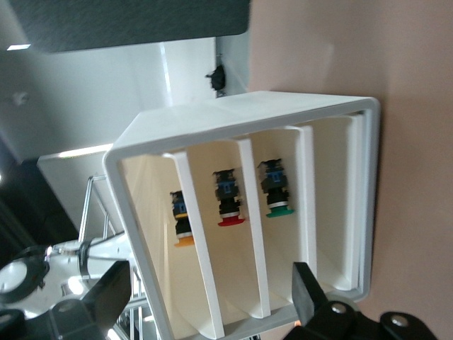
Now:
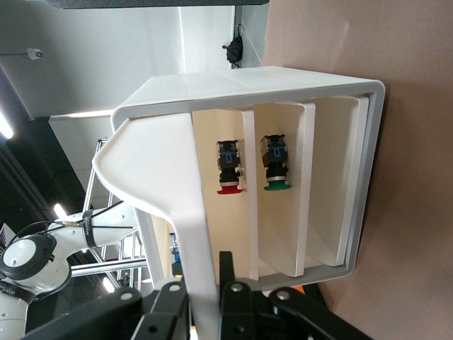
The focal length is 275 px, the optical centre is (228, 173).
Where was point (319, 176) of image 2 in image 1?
[321, 197]
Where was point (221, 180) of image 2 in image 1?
[221, 212]
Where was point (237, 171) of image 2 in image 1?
[236, 200]
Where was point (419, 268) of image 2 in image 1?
[442, 287]
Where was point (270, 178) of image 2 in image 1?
[271, 205]
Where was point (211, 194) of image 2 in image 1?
[212, 227]
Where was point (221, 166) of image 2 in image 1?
[220, 197]
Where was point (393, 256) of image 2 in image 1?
[411, 276]
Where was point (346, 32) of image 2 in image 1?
[331, 53]
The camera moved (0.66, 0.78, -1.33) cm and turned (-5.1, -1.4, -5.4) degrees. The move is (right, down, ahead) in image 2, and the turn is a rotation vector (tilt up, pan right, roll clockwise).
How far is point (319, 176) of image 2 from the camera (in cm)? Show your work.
In image 1: (321, 197)
Lens distortion: small
Corrected for the turn = (321, 197) rotated by (5.1, 1.4, 5.4) degrees = (327, 182)
Parallax in x = 327 - 319 = 8 px, too small to triangulate
Estimated depth: about 40.5 cm
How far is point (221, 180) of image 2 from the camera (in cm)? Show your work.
In image 1: (221, 212)
Lens distortion: small
Corrected for the turn = (221, 212) rotated by (5.1, 1.4, 5.4) degrees = (225, 187)
Parallax in y = 187 - 180 = 7 px, too small to triangulate
Estimated depth: about 40.3 cm
